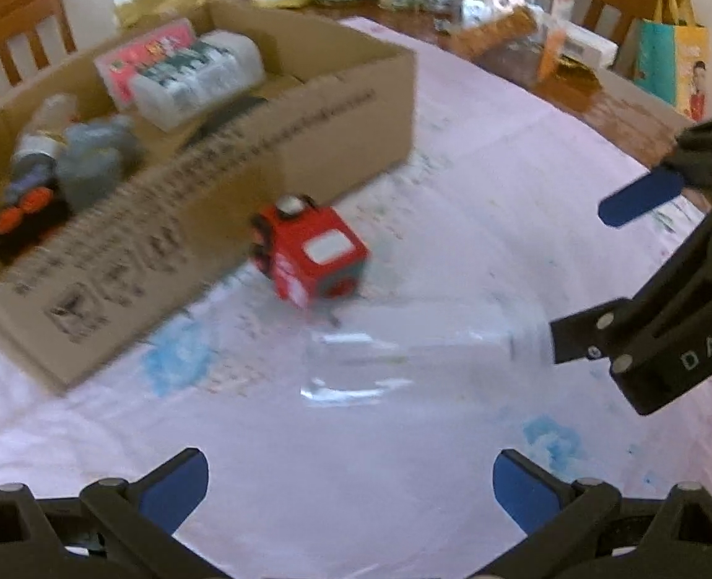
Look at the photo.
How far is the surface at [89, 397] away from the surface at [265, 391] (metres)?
approximately 0.088 m
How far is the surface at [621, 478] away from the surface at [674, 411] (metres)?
approximately 0.050 m
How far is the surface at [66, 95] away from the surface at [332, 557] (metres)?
approximately 0.365 m
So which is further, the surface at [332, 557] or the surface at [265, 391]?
the surface at [265, 391]
